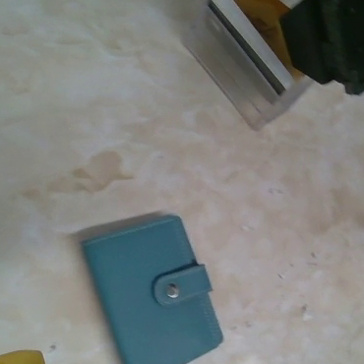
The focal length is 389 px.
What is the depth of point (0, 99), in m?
0.262
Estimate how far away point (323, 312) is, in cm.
35.9
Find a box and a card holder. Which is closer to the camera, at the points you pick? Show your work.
Box: pixel (246, 75), depth ~ 31.3 cm
Card holder: pixel (150, 300), depth ~ 26.6 cm
Comparison: 26.6 < 31.3
Answer: card holder
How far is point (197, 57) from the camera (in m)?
0.353
